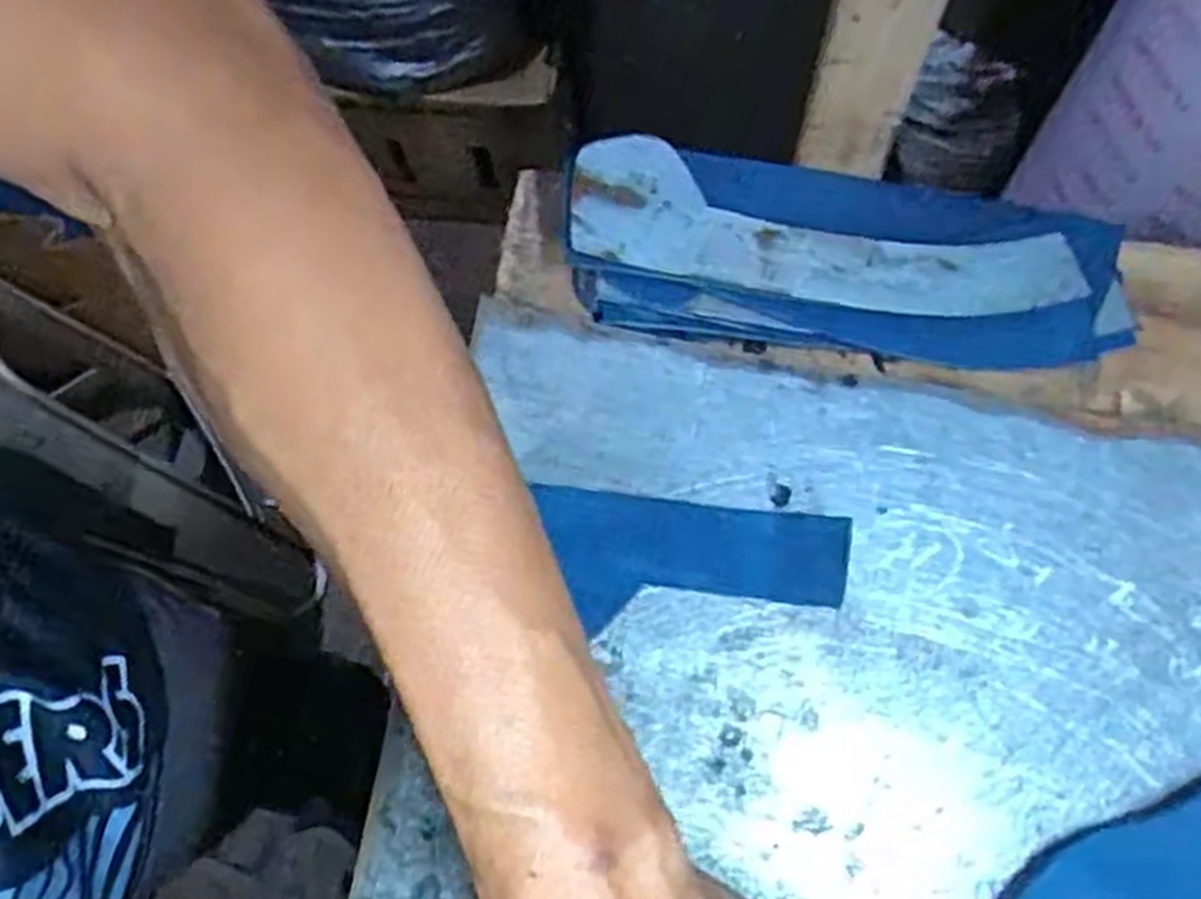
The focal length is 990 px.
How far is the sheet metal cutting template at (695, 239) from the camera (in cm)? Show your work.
Endpoints: (574, 172), (1087, 296)
True size ≈ 21.8 cm
Size in the image = √((1087 − 574)² + (296 − 172)²) = 528 px
Depth = focal length × true size / size in the image = 990 × 21.8 / 528 = 40.9 cm
